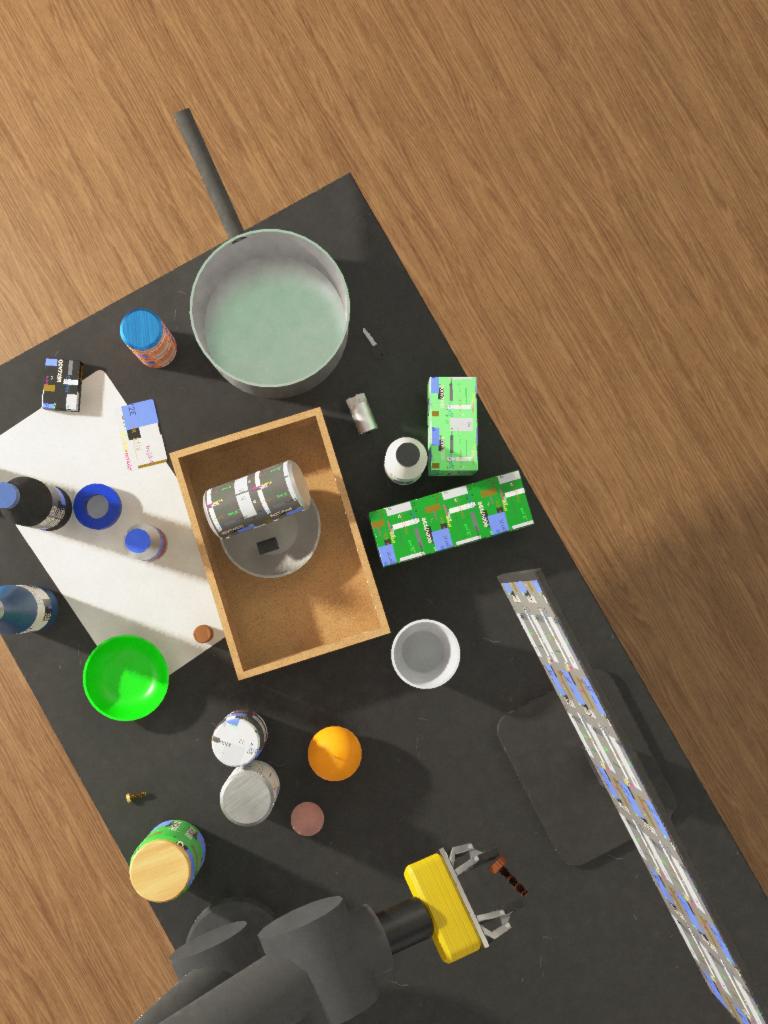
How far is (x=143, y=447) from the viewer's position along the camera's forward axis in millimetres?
1773

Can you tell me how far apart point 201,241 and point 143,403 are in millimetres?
905

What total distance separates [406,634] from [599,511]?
944 millimetres

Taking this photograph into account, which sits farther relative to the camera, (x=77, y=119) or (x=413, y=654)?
(x=77, y=119)

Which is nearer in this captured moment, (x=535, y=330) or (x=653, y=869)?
(x=653, y=869)

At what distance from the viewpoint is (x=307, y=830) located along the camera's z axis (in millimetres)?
1708

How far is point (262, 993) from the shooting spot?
1361 millimetres

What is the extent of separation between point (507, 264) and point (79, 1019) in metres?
1.643

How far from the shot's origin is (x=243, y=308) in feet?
5.854

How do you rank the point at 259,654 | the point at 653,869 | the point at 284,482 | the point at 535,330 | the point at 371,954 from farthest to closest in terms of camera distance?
the point at 535,330, the point at 259,654, the point at 284,482, the point at 653,869, the point at 371,954

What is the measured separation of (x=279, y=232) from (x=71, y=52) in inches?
46.58

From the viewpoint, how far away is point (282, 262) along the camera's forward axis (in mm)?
1789

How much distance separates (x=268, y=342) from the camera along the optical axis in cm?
178.2

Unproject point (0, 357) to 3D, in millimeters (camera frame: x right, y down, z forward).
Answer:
(-737, -297, 2576)

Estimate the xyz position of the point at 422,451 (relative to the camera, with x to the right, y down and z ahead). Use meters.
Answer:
(0.048, -0.076, 1.674)

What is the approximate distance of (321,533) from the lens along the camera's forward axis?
176.9 cm

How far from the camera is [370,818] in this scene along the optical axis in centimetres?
175.0
